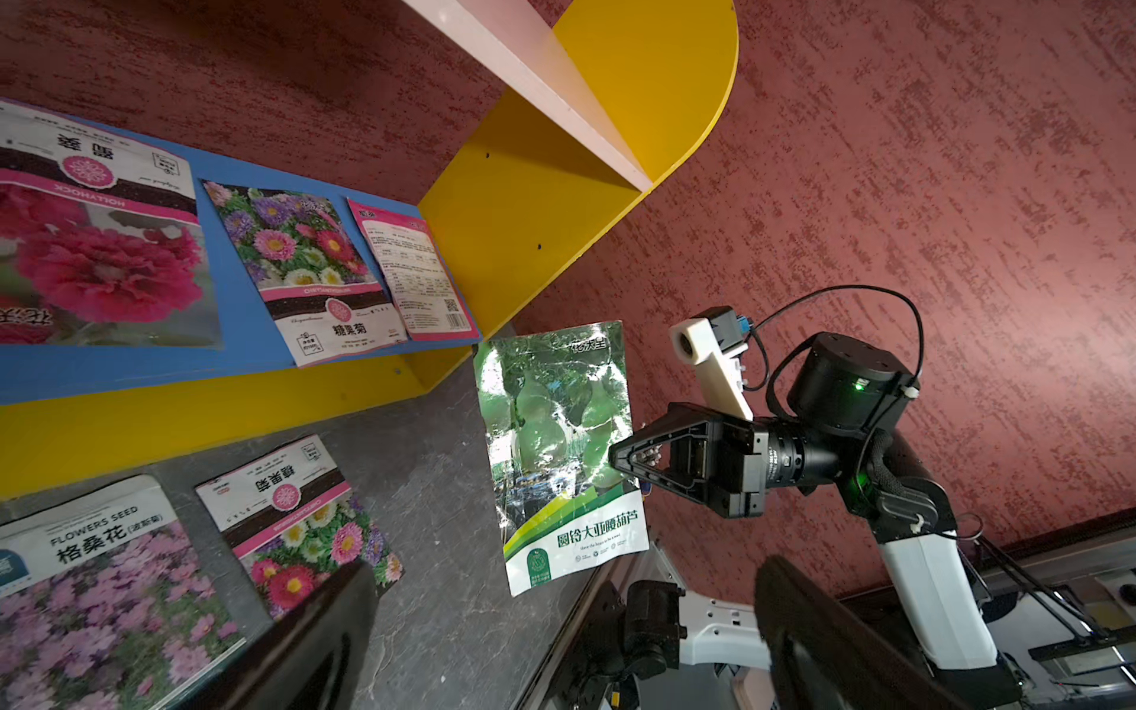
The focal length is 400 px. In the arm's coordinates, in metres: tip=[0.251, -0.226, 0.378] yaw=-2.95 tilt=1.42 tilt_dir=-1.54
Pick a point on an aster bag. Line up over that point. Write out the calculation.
Aster bag: at (286, 509)
Spot straight below the gripper: below the image
Offset right in the image ≈ -0.008 m
Offset up in the image ≈ 0.165 m
Image right, in the arm's axes = (cos(yaw), sin(yaw)) = (cos(-2.95), sin(-2.95)) = (-0.982, -0.190)
Image up, in the arm's axes = (-sin(yaw), cos(yaw)) = (0.190, -0.982)
Move = offset right * image right + offset up * image up = -0.008 * (-0.982, -0.190) + 0.165 * (0.190, -0.982) = (0.039, -0.161) m
New position = tip + move = (0.251, -0.226) + (0.039, -0.161) = (0.290, -0.387) m
Distance to move = sqrt(0.039^2 + (-0.161)^2) = 0.166 m
Already lined up (within 0.02 m)? 0.166 >= 0.02, so no
